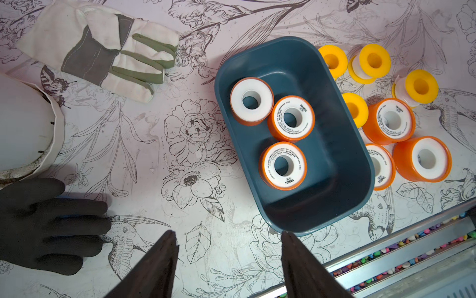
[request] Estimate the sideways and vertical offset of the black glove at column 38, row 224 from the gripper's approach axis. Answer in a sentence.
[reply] Move 269 millimetres left and 110 millimetres down.
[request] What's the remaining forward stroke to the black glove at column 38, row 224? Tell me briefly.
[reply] About 100 millimetres.
